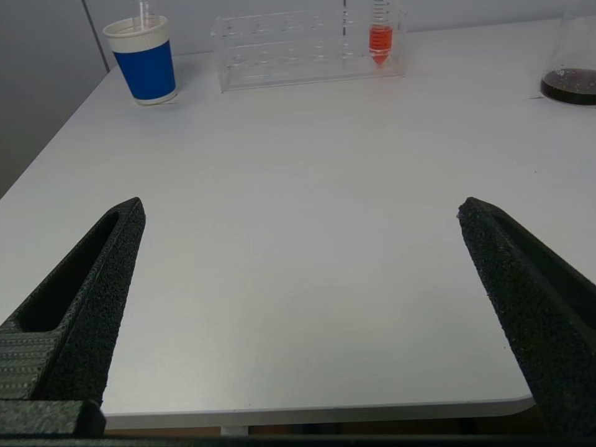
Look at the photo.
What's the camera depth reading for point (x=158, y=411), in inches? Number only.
8.3
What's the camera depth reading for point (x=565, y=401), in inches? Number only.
3.0
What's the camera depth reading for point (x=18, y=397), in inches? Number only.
2.3
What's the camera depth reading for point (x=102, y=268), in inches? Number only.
3.5
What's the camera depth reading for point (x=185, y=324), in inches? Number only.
9.9
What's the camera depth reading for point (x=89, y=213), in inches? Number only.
13.7
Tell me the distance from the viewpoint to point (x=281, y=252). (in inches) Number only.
11.7
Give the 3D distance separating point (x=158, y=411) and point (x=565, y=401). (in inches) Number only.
7.7
